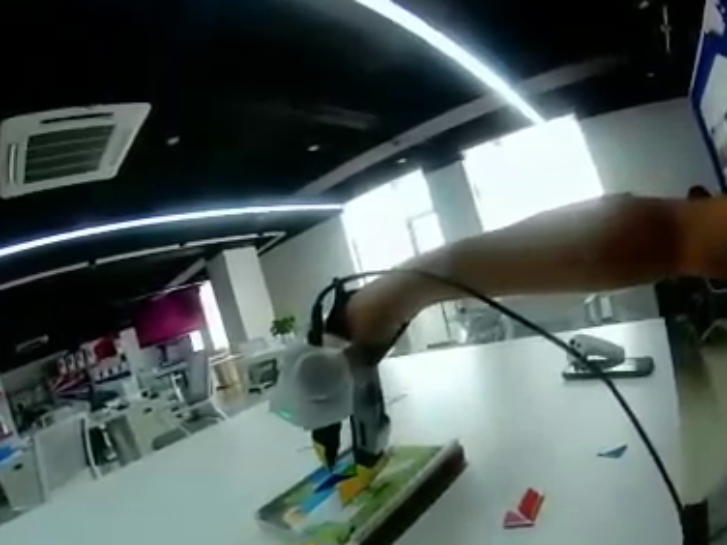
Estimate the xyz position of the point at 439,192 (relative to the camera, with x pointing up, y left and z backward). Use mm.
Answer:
(976, -892, -4751)

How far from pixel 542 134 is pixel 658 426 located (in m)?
4.323

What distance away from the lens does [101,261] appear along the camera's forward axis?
14.580ft

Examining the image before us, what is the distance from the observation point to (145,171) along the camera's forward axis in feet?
10.280

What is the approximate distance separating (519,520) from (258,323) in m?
5.463

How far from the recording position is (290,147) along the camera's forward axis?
3.882 meters

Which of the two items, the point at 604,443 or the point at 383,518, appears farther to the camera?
the point at 604,443

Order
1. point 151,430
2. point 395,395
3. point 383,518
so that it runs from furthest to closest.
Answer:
point 151,430 > point 395,395 > point 383,518

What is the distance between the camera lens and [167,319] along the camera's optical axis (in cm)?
301.5

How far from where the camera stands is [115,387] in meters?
4.597

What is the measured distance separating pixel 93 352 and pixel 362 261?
4058 mm

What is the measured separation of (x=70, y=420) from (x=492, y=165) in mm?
4465

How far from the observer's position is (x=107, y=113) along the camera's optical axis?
6.229ft

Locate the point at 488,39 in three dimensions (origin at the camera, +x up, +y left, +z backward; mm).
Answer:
(1937, -964, -2802)

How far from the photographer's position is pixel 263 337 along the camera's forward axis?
524.4 cm

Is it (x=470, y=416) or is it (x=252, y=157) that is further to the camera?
(x=252, y=157)

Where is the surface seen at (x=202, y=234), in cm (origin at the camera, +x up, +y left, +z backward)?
(57.7, 213.3, -516.6)

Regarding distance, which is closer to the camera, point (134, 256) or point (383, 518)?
point (383, 518)

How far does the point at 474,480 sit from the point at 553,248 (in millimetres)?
273

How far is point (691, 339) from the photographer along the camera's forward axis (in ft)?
8.090

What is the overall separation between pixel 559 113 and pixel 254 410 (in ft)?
13.771

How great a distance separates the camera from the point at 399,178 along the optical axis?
5.060m

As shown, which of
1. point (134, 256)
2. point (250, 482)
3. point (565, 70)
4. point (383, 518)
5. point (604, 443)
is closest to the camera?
point (383, 518)
